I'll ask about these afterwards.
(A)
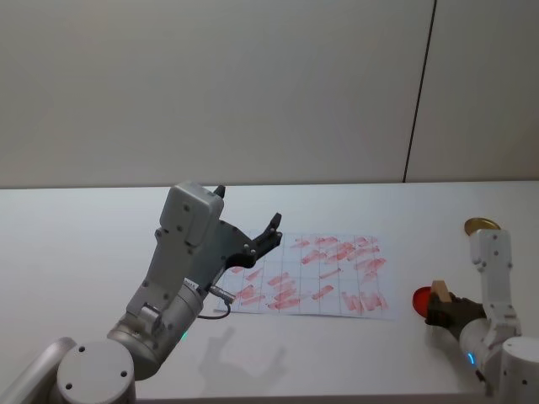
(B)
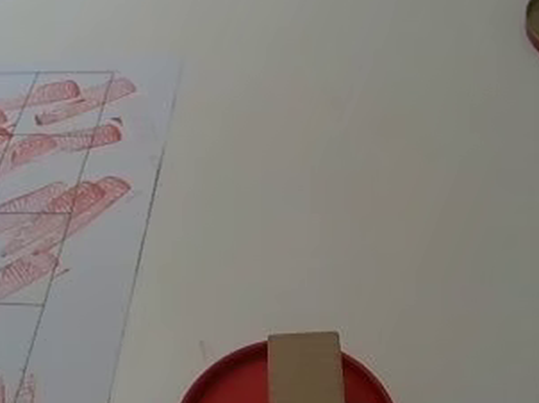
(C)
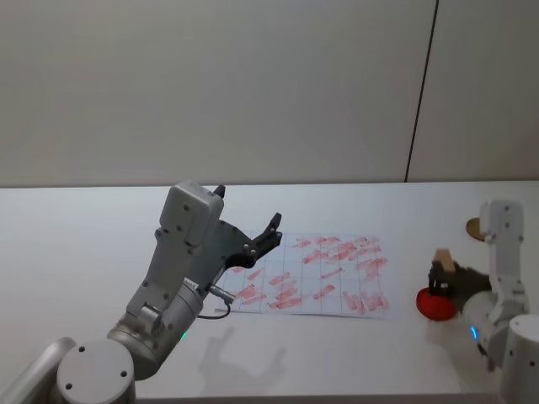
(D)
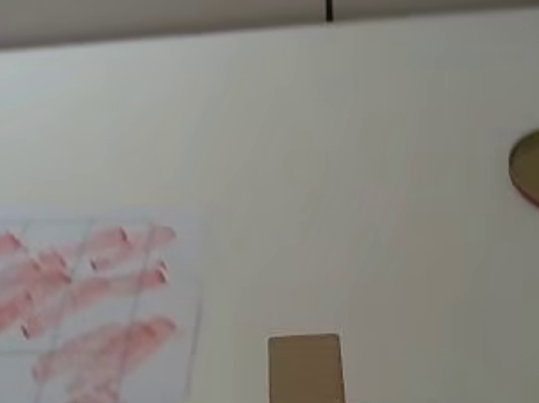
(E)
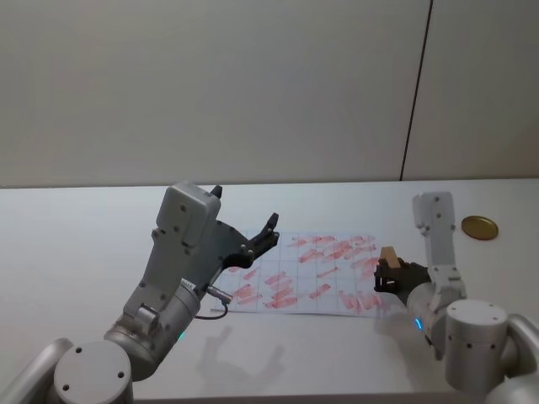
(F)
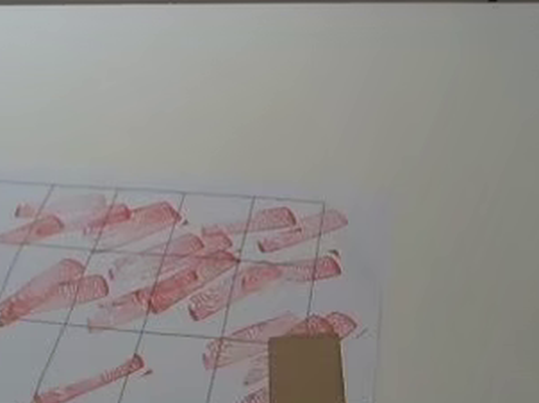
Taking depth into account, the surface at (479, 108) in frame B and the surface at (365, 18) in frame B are 7 centimetres apart.
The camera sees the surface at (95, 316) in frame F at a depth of 29 centimetres.
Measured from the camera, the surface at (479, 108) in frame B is 28 centimetres away.
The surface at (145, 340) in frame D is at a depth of 30 centimetres.
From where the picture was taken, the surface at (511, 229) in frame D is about 33 centimetres away.
